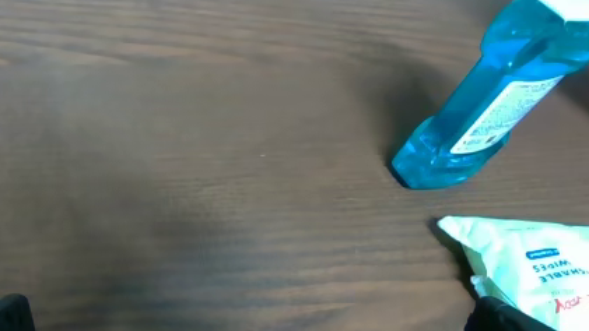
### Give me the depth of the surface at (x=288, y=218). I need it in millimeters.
248 millimetres

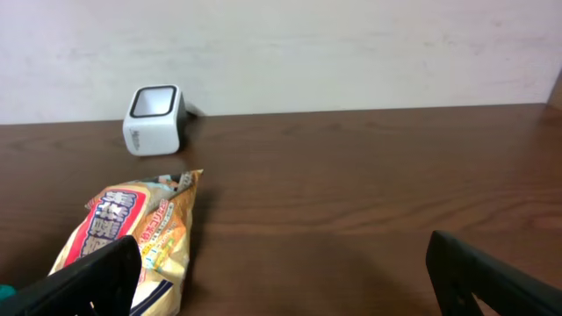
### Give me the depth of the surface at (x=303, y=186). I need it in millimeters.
393 millimetres

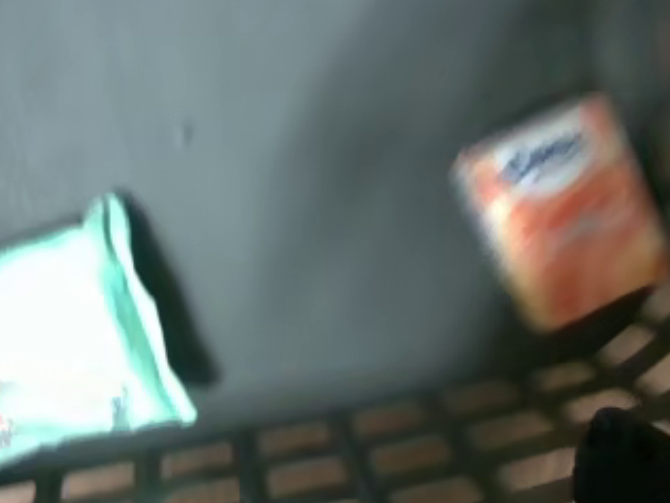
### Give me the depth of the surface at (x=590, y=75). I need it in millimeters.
280 millimetres

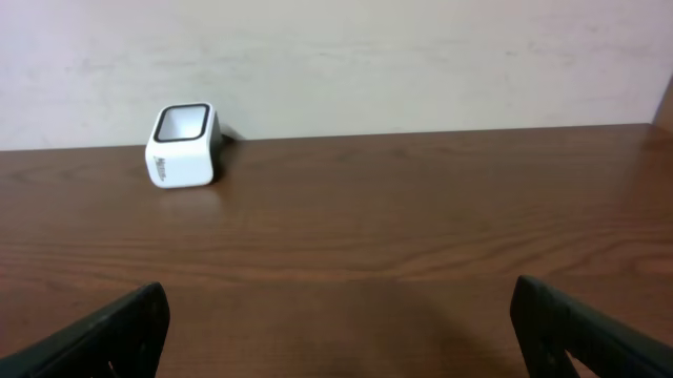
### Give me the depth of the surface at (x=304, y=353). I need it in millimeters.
262 millimetres

